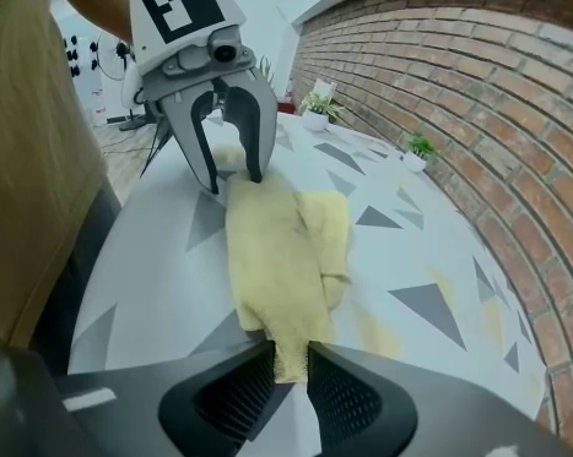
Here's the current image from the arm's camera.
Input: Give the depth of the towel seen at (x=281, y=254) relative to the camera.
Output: Close to 5.0 in.
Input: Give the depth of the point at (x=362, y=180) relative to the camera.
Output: Close to 11.6 in.
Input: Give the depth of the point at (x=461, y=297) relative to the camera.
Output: Close to 6.4 in.
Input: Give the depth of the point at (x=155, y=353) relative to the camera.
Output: Close to 3.2 in.
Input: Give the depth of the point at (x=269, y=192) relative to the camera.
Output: Close to 6.5 in.
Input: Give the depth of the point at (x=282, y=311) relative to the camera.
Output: Close to 4.4 in.
